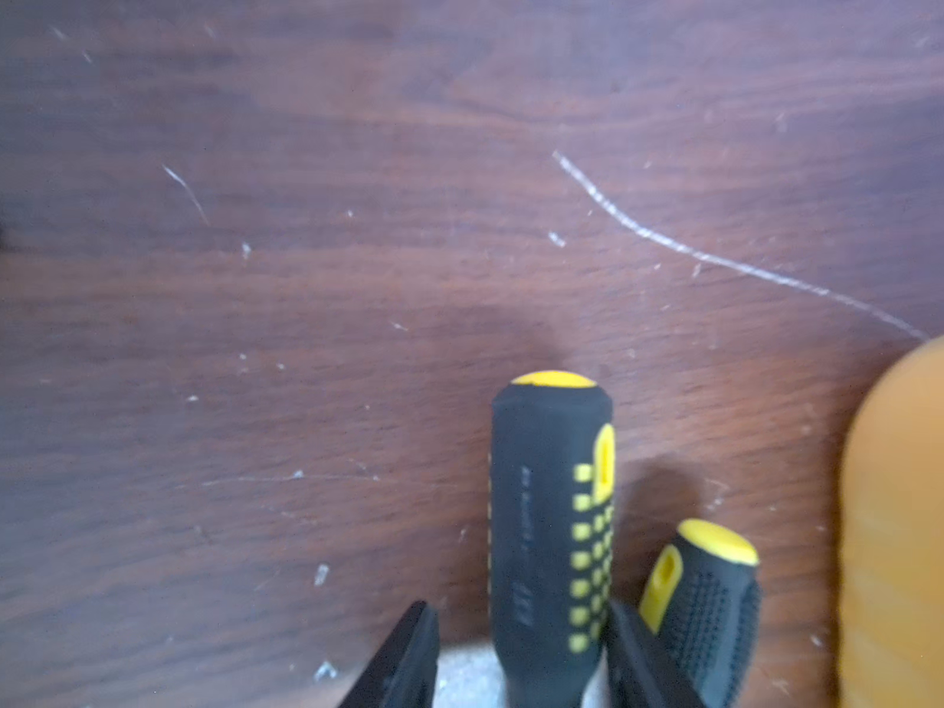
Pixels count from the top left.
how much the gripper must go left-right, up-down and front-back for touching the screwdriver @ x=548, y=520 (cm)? Travel 0.6 cm to the right, 2.9 cm up and 0.3 cm back.
